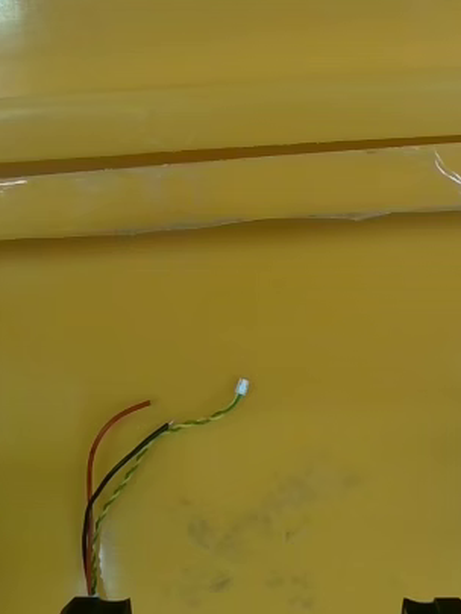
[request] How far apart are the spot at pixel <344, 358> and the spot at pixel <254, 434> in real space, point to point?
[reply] 4.7 centimeters.
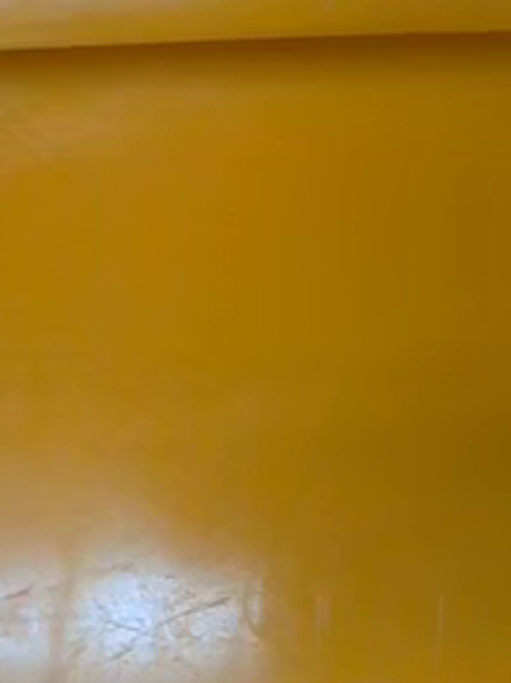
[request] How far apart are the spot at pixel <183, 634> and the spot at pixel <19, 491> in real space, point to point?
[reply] 5.3 centimeters.
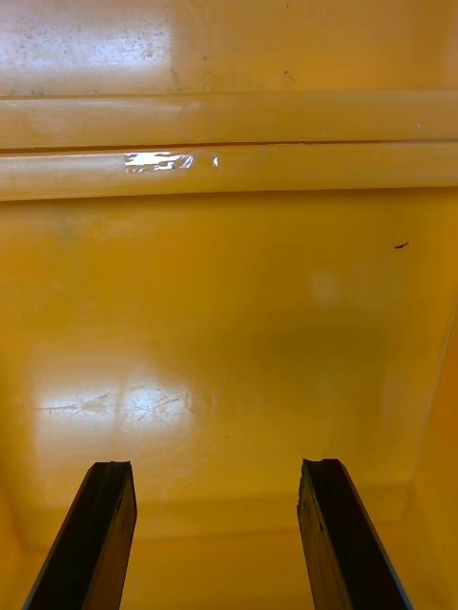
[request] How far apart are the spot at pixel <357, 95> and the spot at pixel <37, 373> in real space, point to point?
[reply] 21.9 centimeters.
